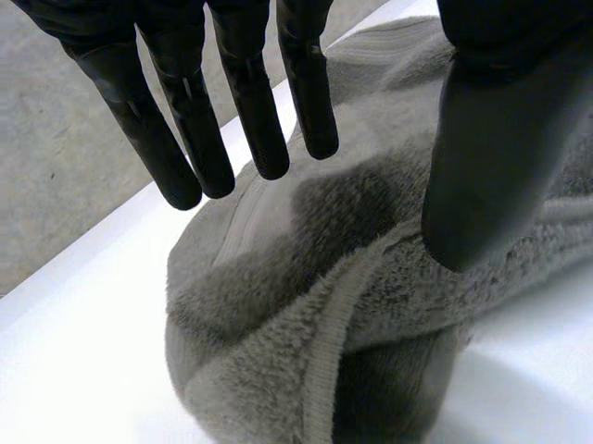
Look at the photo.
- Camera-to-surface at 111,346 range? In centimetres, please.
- 30.6 centimetres
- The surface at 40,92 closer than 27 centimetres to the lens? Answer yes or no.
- no
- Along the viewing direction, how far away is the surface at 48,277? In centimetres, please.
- 51.8 centimetres
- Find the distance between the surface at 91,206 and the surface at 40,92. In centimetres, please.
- 18.4 centimetres
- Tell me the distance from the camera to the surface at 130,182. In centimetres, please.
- 63.3 centimetres
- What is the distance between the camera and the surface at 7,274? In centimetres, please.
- 55.9 centimetres
